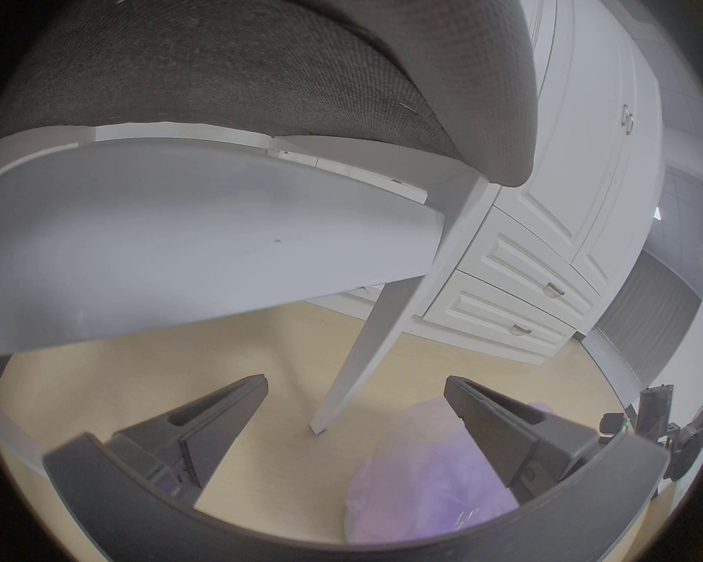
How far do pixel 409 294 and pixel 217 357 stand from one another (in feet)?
1.352

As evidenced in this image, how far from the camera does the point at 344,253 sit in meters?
0.065

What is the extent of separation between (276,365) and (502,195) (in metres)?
0.637

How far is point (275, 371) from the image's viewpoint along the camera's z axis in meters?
0.374

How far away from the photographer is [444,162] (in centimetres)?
9.9

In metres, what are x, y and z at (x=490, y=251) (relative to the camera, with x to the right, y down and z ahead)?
(0.355, -0.076, 0.433)

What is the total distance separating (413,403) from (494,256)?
1.385ft

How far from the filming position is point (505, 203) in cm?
36.9

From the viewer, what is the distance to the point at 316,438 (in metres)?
0.288

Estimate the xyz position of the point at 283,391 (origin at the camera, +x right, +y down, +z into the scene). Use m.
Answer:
(-0.135, 0.217, 0.344)

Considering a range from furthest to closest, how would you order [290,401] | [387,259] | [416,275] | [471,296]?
[471,296] > [290,401] > [416,275] > [387,259]

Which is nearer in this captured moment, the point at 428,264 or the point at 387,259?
the point at 387,259

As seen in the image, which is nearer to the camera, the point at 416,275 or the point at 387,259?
the point at 387,259

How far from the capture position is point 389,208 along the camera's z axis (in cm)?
7.1

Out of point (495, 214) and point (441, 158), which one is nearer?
point (441, 158)

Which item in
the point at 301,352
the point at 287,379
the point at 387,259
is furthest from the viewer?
the point at 301,352

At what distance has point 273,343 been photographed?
0.429 m

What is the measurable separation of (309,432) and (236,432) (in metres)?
0.312

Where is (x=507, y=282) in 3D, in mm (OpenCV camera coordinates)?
(447, 4, 470)

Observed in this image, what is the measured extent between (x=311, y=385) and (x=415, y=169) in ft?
1.344

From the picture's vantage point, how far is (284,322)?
0.494 meters

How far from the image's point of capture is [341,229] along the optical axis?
6.0cm
